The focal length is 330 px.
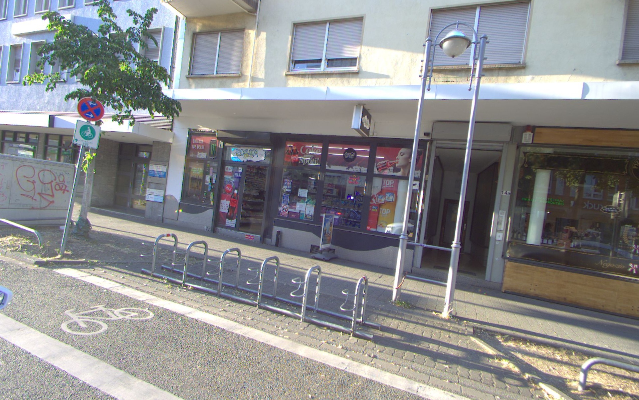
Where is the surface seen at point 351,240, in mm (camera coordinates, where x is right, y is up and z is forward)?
(833, -816, 8912)

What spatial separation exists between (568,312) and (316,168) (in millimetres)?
6550

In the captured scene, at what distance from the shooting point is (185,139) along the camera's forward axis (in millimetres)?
11374

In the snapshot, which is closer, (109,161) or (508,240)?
(508,240)

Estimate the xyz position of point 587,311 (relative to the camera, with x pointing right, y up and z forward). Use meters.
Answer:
(5.45, -2.01, 6.71)

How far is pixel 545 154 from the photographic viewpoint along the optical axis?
23.4ft

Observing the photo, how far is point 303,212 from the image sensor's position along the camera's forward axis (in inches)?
377

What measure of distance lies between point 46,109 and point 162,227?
29.6ft

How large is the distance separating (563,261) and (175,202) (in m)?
11.2

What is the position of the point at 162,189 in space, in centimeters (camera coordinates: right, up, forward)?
(-560, 68, 1165)

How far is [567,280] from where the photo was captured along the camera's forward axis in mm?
6946

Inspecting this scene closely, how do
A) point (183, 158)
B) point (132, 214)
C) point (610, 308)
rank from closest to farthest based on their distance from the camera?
point (610, 308), point (183, 158), point (132, 214)

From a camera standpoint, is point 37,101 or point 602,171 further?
point 37,101

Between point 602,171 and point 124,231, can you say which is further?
point 124,231

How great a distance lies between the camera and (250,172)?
1519cm

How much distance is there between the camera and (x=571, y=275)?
693cm

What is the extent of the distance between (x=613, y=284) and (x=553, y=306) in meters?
1.25

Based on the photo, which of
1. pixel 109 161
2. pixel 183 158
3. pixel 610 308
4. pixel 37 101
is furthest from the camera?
pixel 37 101

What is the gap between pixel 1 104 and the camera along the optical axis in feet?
52.2

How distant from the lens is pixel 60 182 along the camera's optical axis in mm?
8685

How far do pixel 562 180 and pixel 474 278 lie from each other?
29.8ft

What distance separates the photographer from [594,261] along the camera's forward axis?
22.3ft

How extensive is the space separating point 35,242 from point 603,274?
11265 millimetres
